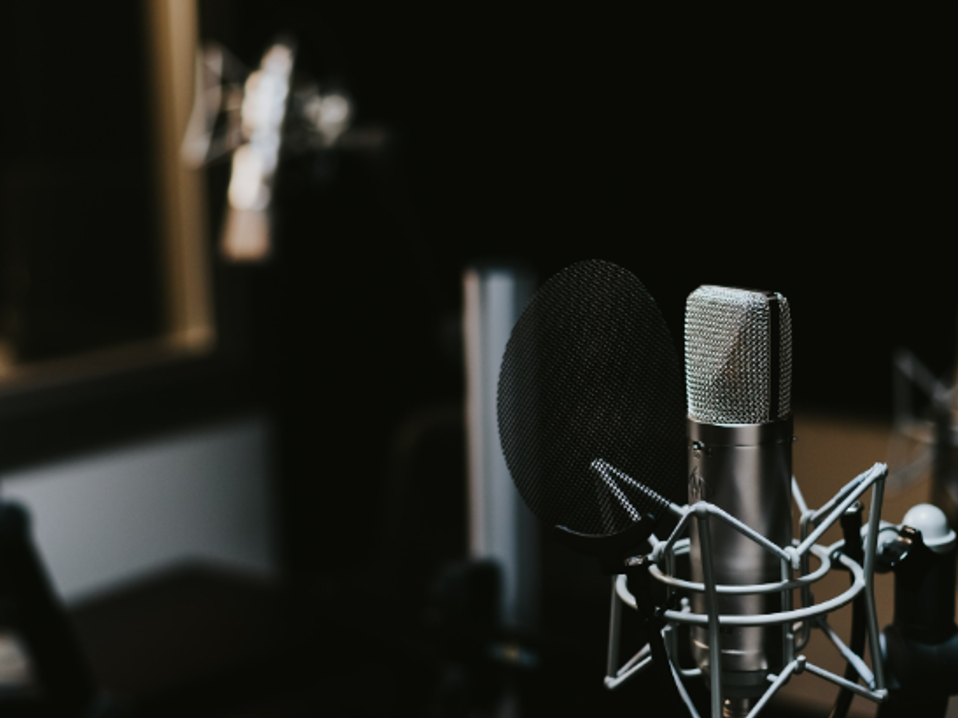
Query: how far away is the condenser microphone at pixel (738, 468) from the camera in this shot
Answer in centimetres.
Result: 83.1 centimetres
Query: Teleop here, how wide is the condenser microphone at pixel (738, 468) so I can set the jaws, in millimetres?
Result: 45 millimetres
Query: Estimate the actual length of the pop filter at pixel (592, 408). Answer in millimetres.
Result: 135 millimetres
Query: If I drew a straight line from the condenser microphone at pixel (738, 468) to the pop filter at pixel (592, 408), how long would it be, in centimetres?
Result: 7.1 centimetres
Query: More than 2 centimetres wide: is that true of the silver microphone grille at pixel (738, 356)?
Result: Yep
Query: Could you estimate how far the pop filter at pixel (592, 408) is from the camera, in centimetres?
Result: 83.1 centimetres
